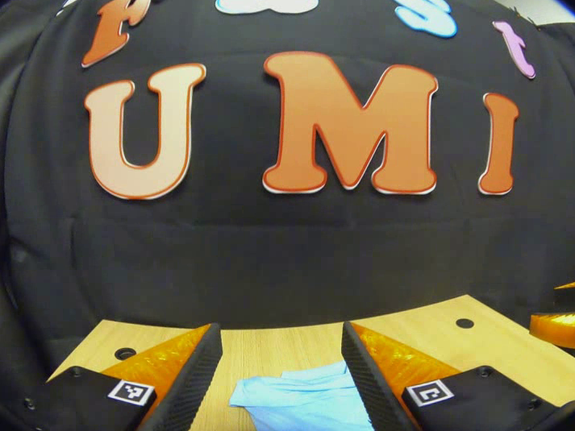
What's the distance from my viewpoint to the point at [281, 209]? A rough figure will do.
I'd estimate 0.49 metres.
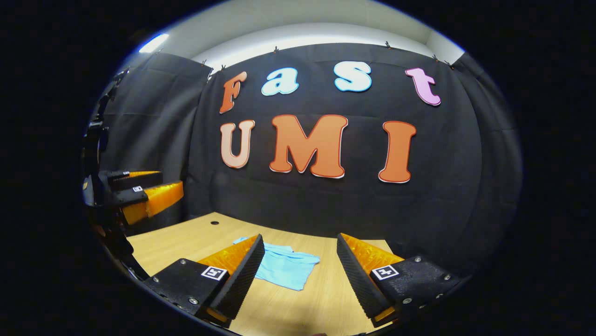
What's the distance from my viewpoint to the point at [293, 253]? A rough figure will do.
I'd estimate 0.52 metres.
